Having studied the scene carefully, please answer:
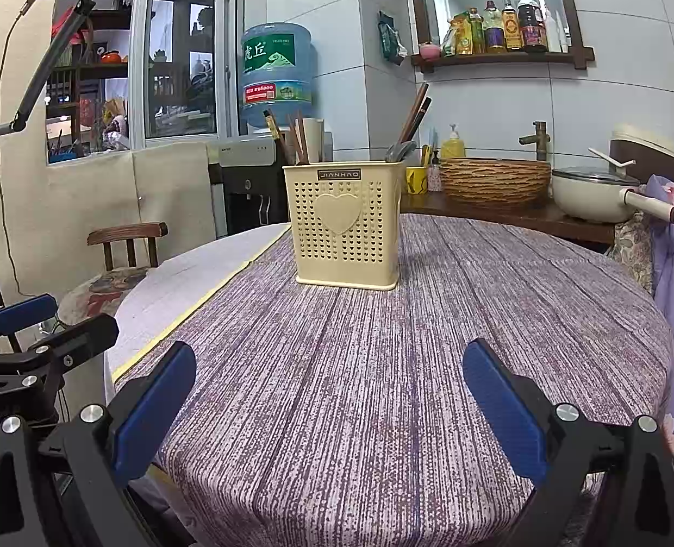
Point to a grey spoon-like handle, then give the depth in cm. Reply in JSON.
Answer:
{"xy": [400, 151], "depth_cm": 38.4}

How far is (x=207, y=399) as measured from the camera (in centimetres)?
23.0

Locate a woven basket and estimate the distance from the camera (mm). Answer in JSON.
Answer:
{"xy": [494, 181], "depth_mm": 833}

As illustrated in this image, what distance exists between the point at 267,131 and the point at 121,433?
112.6 cm

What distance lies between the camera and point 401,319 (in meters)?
0.34

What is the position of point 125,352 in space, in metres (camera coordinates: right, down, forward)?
(-0.211, 0.083, 0.282)

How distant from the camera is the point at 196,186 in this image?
1125mm

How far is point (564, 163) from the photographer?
1.00m

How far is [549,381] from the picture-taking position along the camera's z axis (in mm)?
218

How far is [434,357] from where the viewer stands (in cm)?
27.3

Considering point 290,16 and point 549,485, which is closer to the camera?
point 549,485

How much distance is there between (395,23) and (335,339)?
1.34 metres

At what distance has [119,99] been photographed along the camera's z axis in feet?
3.13

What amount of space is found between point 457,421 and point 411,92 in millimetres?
1369

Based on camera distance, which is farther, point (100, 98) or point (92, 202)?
point (100, 98)

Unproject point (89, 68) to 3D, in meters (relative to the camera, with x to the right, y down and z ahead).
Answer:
(-0.888, -0.711, 0.776)

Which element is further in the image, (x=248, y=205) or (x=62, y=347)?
(x=248, y=205)

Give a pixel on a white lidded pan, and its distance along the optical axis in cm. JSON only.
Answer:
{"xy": [595, 193], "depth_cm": 62.7}

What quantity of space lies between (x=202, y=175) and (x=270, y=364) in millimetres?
1058

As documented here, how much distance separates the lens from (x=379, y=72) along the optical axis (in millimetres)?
1046
